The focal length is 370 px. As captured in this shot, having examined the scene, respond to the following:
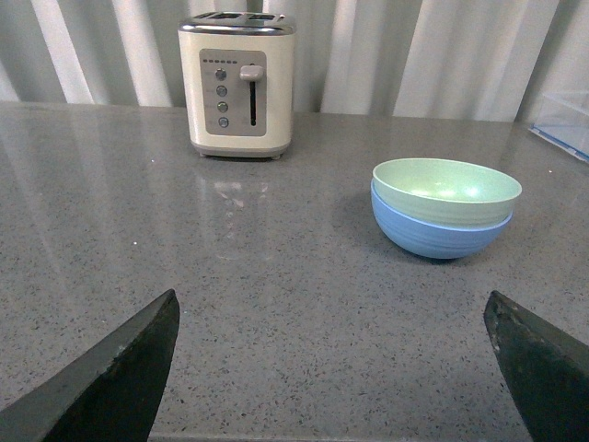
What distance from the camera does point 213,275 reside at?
1.083 ft

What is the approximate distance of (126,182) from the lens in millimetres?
480

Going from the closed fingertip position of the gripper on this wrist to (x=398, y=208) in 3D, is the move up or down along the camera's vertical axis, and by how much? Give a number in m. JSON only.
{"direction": "up", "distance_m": 0.037}

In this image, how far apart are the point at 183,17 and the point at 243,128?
0.35 meters

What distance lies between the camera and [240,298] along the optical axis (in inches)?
12.10

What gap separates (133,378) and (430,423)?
0.21m

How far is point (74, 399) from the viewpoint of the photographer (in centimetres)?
6.2

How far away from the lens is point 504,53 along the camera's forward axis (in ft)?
2.33

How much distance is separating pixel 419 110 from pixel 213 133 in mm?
474

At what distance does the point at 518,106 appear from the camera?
0.77 meters

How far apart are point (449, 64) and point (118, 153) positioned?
0.65 m

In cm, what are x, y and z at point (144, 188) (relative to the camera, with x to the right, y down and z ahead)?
(-19.1, -4.9, 46.9)

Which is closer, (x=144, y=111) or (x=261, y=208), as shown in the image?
(x=261, y=208)

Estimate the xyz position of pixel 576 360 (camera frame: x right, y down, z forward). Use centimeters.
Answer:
(5.6, 2.7, 7.2)

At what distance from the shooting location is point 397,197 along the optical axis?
322 mm

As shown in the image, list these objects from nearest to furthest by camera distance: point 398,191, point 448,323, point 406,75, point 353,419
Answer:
point 353,419
point 448,323
point 398,191
point 406,75

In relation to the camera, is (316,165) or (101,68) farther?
(101,68)

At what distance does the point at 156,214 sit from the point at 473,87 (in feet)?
2.27

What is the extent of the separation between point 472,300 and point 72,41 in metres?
0.82

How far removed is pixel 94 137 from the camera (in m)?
0.62

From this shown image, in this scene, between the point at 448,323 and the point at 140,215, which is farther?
the point at 140,215

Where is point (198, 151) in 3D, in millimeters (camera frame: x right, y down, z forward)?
(-142, -111, 543)

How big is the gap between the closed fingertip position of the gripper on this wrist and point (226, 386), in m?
0.17

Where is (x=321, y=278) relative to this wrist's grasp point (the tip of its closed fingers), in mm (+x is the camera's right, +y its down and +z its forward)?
(16, 25, 231)

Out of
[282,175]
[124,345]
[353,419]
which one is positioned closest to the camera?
[124,345]

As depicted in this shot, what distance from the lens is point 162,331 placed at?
0.09 metres

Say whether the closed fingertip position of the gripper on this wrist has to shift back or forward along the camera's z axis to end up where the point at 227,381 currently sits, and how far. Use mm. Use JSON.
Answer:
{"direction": "forward", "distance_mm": 140}
